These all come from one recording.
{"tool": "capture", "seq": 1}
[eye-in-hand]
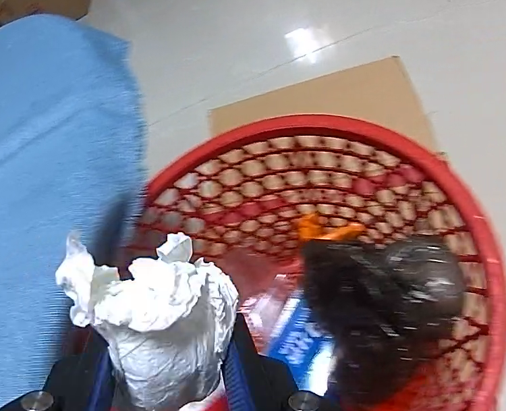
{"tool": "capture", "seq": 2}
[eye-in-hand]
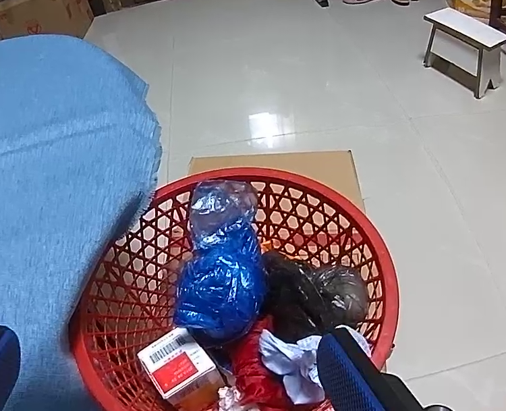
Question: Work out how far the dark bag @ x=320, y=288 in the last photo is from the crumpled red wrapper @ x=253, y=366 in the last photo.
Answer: 7.8 cm

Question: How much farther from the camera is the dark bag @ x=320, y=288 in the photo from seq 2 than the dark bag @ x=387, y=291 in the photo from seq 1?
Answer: 11.0 cm

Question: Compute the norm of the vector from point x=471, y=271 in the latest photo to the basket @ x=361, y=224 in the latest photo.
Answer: 74.9 cm

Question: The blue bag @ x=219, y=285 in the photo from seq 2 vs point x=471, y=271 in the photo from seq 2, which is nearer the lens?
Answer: the blue bag @ x=219, y=285 in the photo from seq 2

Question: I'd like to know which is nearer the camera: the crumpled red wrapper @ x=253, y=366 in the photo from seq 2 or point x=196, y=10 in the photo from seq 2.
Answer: the crumpled red wrapper @ x=253, y=366 in the photo from seq 2

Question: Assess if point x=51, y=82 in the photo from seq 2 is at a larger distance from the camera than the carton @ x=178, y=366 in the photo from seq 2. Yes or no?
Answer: yes

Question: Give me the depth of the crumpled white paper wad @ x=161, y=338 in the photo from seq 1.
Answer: 9.2 cm

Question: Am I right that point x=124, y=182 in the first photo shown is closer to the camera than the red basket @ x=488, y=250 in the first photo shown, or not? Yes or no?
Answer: no

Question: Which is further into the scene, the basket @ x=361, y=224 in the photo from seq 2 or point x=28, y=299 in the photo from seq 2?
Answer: the basket @ x=361, y=224 in the photo from seq 2

